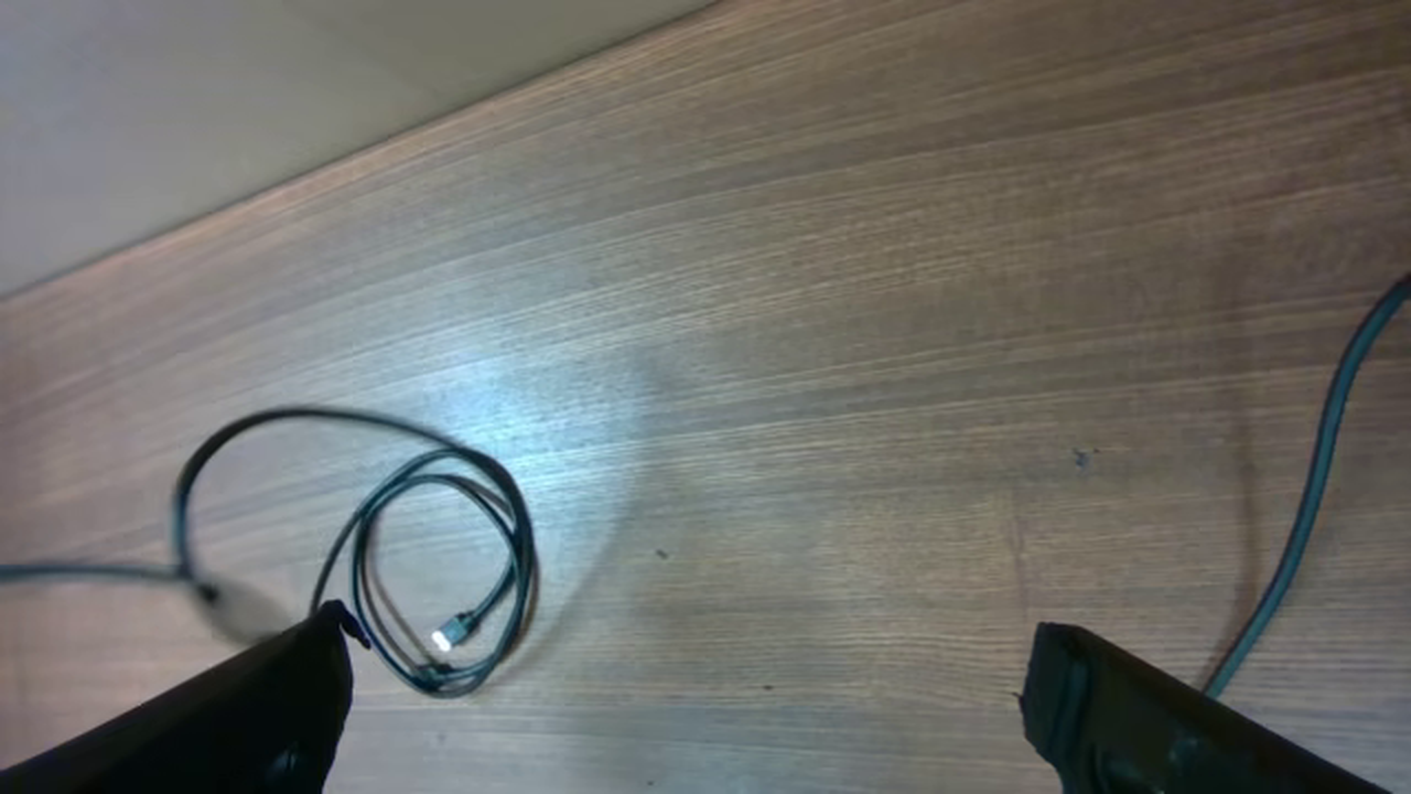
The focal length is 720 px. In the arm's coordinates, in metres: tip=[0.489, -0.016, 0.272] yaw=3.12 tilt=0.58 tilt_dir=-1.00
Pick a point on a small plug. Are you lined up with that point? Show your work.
Small plug: pixel (453, 631)
Where the gripper would land: (891, 489)
Error right in the image ≈ -0.274 m
Error up in the image ≈ -0.103 m
Image right, in the arm's axes = (cos(yaw), sin(yaw)) = (cos(3.12), sin(3.12)) = (-1.000, 0.022)
Image up, in the arm's axes = (-sin(yaw), cos(yaw)) = (-0.022, -1.000)
Move = error right * image right + error up * image up = -0.274 * (-1.000, 0.022) + (-0.103) * (-0.022, -1.000) = (0.276, 0.097) m
Goal = tip + move = (0.489, -0.016) + (0.276, 0.097) = (0.765, 0.081) m
Distance to move = sqrt(0.276^2 + 0.097^2) = 0.293 m
Lined up (within 0.02 m)? 0.293 >= 0.02, so no
